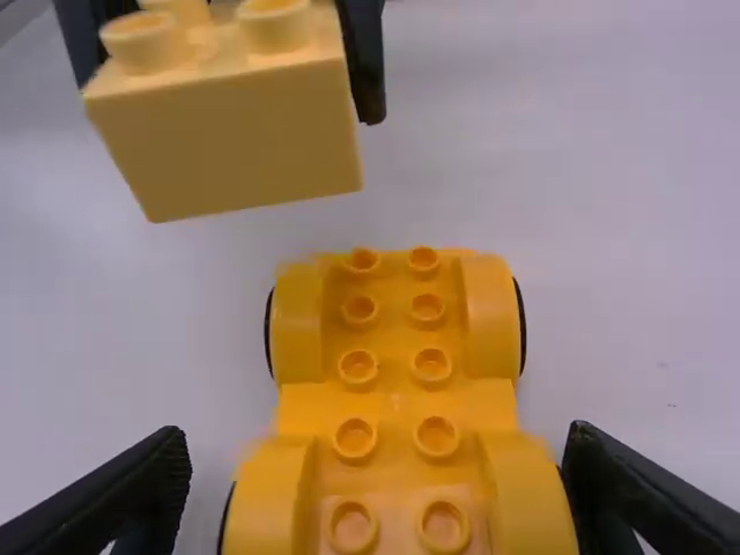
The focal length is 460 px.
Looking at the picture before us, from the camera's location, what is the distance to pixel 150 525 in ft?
0.270

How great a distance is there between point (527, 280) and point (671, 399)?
0.165ft

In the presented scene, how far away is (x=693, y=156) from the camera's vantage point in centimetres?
18.0

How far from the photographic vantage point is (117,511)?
7.0 centimetres

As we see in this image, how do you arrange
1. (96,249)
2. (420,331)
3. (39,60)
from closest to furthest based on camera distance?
(420,331)
(96,249)
(39,60)

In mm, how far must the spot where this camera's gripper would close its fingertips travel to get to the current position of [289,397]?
21

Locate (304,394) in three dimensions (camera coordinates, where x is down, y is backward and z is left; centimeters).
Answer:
(2.5, -9.9, 1.5)

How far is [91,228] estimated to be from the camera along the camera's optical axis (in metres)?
0.180

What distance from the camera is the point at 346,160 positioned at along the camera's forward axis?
0.203ft

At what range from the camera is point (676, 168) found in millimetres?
176

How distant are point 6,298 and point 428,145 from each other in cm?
17.2

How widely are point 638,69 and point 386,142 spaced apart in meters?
0.142

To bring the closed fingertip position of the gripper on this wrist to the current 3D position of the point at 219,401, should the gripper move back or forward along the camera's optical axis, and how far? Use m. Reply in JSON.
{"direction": "forward", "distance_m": 0.029}

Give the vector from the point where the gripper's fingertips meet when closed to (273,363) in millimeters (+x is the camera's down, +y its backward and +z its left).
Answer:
(-17, -7, 23)

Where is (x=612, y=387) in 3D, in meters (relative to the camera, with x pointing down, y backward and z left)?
(0.027, -0.118, -0.063)

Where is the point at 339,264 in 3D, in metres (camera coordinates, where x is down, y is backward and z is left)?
(-0.005, -0.121, 0.009)

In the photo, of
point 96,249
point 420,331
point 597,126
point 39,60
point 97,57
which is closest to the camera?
point 97,57

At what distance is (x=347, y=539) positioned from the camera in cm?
7.8

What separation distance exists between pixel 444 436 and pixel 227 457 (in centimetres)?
5.7

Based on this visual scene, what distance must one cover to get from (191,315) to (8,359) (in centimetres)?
5.7

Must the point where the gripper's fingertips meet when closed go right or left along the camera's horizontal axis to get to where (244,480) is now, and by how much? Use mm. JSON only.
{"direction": "left", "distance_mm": 22}

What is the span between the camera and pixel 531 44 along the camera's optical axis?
26.2 centimetres

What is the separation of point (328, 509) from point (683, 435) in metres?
0.087

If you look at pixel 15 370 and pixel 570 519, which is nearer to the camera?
pixel 570 519

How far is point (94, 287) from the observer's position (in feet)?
0.517

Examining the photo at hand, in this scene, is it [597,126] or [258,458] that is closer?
[258,458]

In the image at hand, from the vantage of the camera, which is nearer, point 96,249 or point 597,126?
point 96,249
